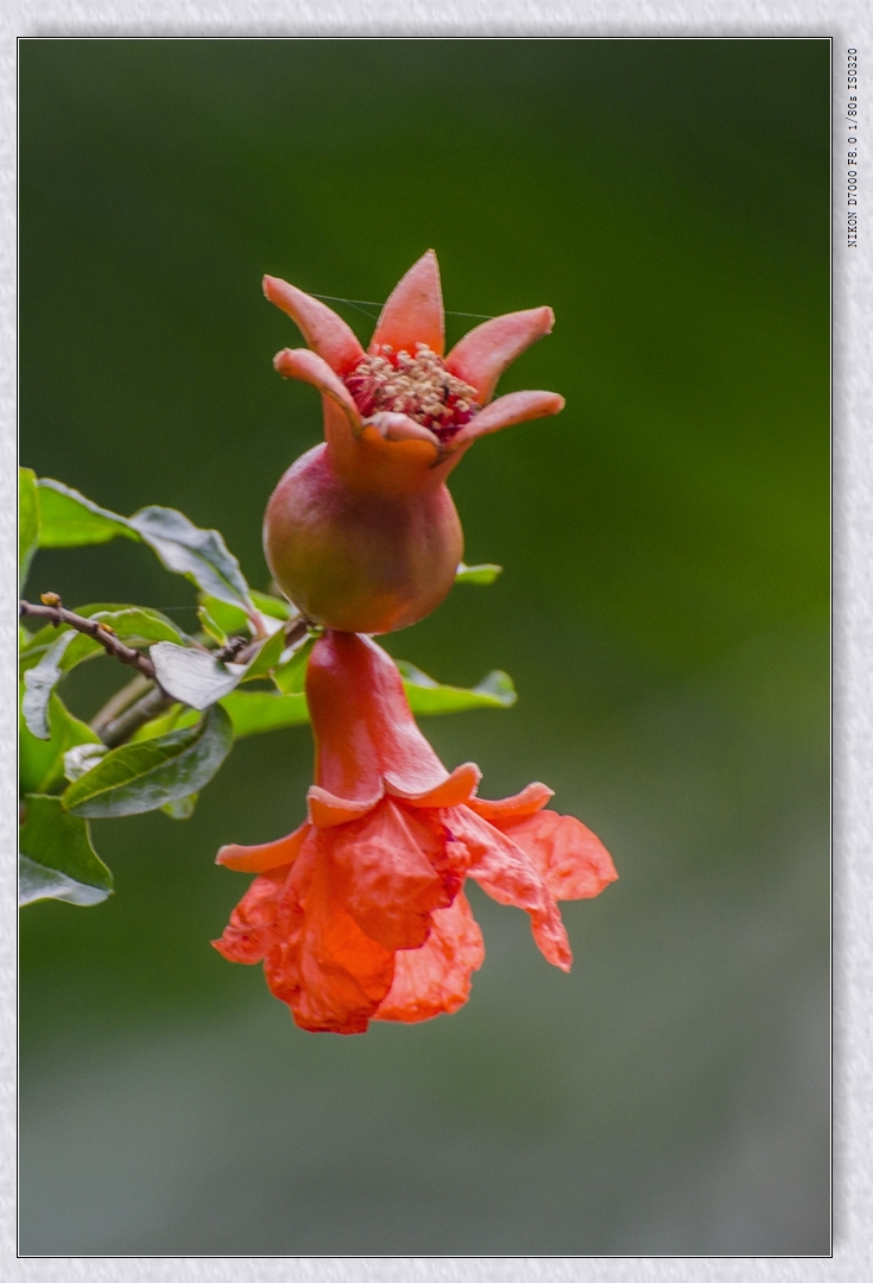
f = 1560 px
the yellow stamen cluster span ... 16 mm
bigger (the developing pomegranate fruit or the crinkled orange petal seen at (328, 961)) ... The developing pomegranate fruit
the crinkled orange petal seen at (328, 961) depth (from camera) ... 193 mm
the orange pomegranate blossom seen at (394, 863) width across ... 48 mm
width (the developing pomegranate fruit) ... 25 mm
